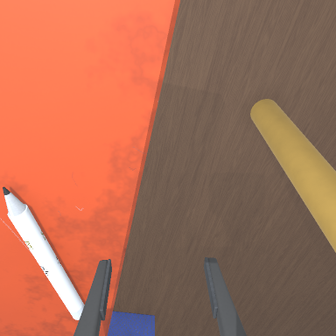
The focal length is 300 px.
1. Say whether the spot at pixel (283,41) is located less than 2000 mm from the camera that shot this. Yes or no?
Yes.
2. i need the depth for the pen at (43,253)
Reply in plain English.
The picture puts the pen at (43,253) at a depth of 160 mm.
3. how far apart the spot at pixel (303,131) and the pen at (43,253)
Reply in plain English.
The distance from the spot at pixel (303,131) to the pen at (43,253) is 1054 mm.
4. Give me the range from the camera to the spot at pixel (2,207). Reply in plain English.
The distance from the camera to the spot at pixel (2,207) is 152 mm.
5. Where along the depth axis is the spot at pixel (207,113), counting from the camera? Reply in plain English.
The z-distance from the camera to the spot at pixel (207,113) is 998 mm.
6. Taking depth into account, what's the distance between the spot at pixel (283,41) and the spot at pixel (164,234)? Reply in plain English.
The 3D distance between the spot at pixel (283,41) and the spot at pixel (164,234) comes to 866 mm.
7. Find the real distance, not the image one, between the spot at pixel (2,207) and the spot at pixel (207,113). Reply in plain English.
distance from the spot at pixel (2,207) to the spot at pixel (207,113) is roughly 896 mm
